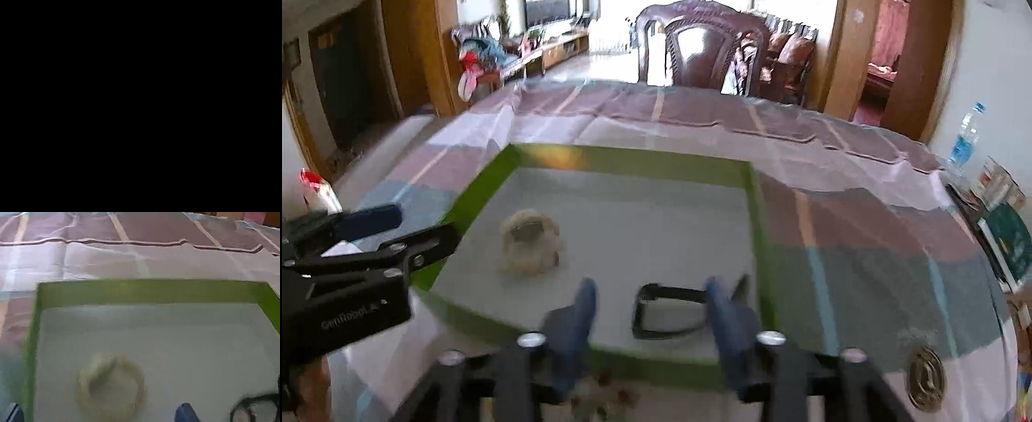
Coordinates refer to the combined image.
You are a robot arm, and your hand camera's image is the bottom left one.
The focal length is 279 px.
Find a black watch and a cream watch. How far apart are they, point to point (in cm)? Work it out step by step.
Black watch: pixel (261, 410), depth ≈ 24.4 cm
Cream watch: pixel (110, 388), depth ≈ 26.6 cm
Gap in the image plane ≈ 15.8 cm
Depth gap = 26.6 - 24.4 = 2.2 cm
Distance = √(gap in the image plane² + depth gap²) = √(15.8² + 2.2²) = 16.0 cm
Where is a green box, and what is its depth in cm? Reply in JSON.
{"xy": [29, 374], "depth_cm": 20.2}
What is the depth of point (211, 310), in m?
0.316
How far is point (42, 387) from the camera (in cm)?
26.3
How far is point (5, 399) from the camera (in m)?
0.254
